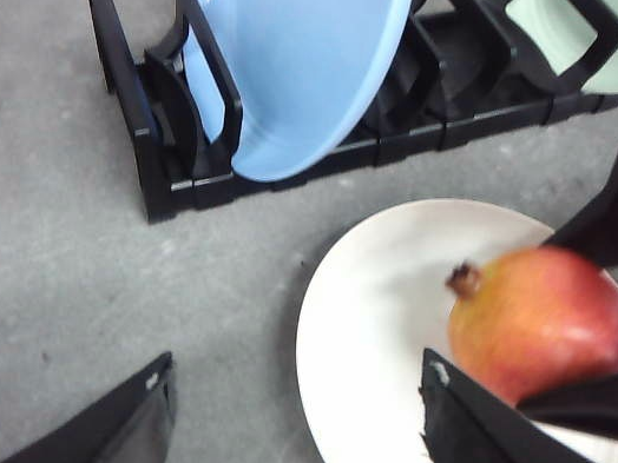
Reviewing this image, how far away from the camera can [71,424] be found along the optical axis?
9.1 centimetres

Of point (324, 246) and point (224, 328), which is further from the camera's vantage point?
point (324, 246)

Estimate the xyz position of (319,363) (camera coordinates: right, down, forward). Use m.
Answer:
(0.005, 0.069, 0.278)

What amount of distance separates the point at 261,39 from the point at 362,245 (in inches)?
5.61

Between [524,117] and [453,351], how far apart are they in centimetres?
23.6

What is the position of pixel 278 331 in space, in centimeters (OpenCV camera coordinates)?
(-1.7, 5.7, 30.0)

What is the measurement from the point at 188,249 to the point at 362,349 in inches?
4.62

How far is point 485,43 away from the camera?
0.360 metres

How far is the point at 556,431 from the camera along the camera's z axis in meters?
0.290

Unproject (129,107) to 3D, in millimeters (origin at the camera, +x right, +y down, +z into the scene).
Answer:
(-88, -61, 262)

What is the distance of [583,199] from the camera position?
38.7 centimetres

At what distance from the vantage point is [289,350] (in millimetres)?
296

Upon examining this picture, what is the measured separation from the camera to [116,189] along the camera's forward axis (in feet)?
1.082

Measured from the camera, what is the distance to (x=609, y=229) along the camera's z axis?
8.20 inches

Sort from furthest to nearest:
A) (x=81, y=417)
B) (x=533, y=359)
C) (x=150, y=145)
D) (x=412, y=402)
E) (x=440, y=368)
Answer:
(x=412, y=402)
(x=150, y=145)
(x=533, y=359)
(x=440, y=368)
(x=81, y=417)

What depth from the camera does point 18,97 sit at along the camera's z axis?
35.3 centimetres

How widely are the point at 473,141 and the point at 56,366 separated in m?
0.312

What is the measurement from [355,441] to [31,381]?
6.46 inches

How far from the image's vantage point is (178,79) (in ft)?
1.122

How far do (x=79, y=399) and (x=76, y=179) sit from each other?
13.5cm

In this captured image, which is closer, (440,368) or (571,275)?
(440,368)

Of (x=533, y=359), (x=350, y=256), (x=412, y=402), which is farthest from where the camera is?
(x=350, y=256)

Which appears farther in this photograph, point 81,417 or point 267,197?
point 267,197
